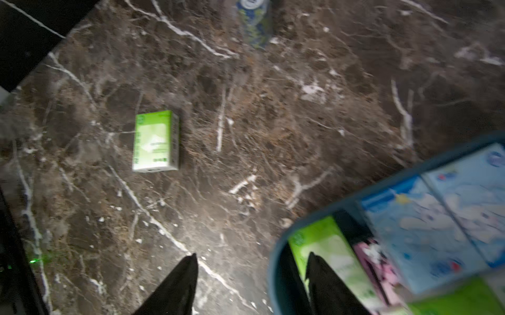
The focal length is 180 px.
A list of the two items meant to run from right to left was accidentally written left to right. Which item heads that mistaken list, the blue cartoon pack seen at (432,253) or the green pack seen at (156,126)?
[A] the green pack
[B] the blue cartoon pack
[A] the green pack
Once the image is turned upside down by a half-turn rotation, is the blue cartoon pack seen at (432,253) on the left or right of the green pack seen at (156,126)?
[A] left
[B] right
[A] left
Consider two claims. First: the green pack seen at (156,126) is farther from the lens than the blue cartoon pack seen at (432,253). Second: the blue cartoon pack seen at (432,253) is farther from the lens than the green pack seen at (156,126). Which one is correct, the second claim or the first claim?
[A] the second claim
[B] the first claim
[B] the first claim
